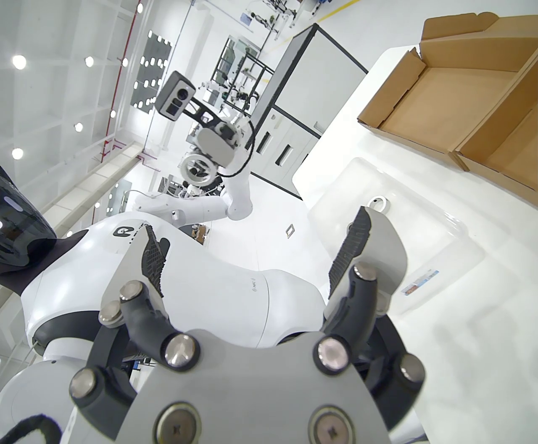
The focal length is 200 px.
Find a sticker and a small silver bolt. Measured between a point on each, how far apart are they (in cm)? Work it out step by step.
Sticker: at (425, 278), depth: about 33.5 cm
Small silver bolt: at (83, 383), depth: about 5.7 cm
Gap in the image plane: about 35.2 cm
Depth gap = 33.5 - 5.7 = 27.8 cm
Total distance = sqrt(gap in the image plane^2 + depth gap^2) = sqrt(35.2^2 + 27.8^2) = 44.9 cm
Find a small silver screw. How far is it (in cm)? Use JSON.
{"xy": [180, 349], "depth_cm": 5.4}
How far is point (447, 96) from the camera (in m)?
0.408
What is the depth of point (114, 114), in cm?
477.1
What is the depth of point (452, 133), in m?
0.374
